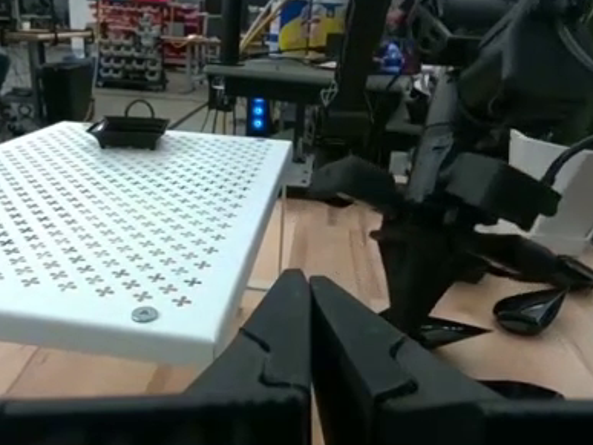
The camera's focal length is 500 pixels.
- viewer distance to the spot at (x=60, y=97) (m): 3.383
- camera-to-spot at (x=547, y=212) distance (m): 0.359
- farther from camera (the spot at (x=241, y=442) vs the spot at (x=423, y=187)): spot at (x=423, y=187)
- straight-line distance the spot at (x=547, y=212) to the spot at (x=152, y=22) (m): 4.484
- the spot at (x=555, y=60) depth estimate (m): 0.293
